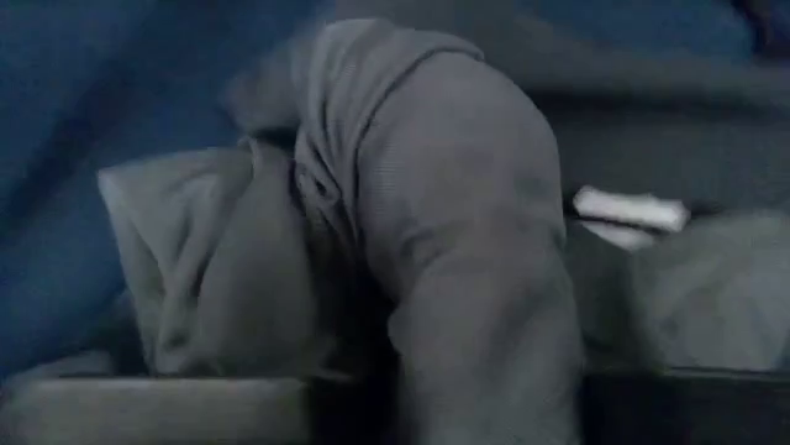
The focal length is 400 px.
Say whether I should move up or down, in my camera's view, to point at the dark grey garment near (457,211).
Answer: Up.
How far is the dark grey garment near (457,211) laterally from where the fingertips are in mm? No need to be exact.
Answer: 1 mm right.
